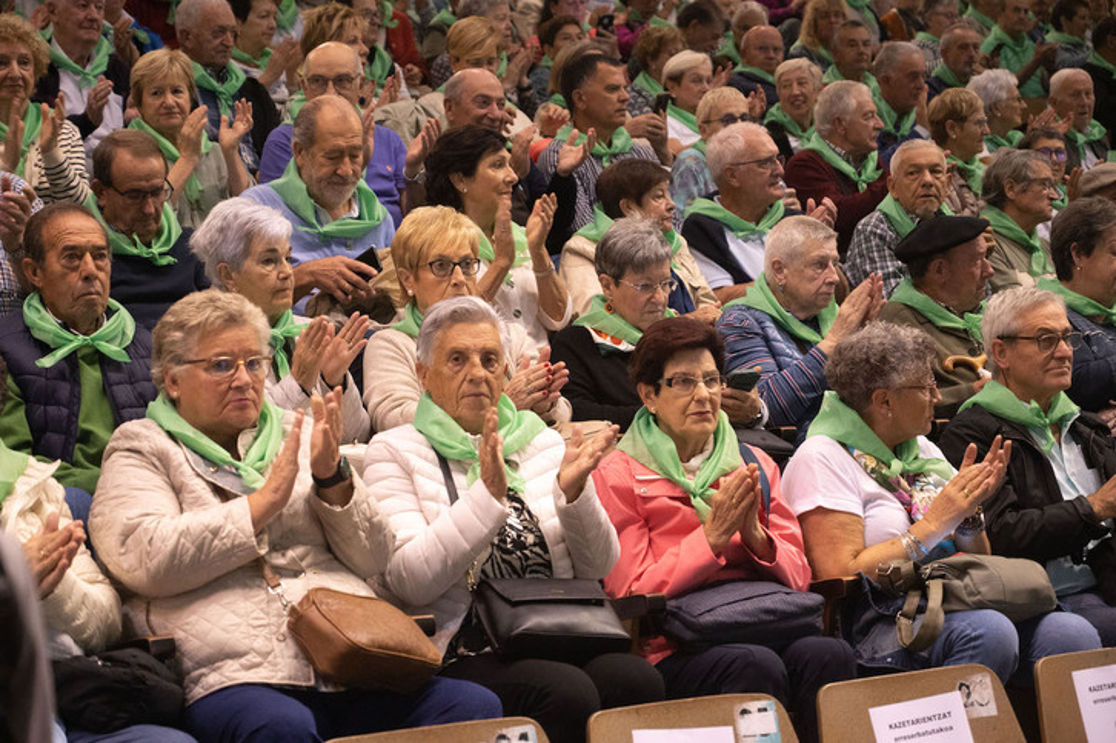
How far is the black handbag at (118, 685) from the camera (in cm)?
238.3
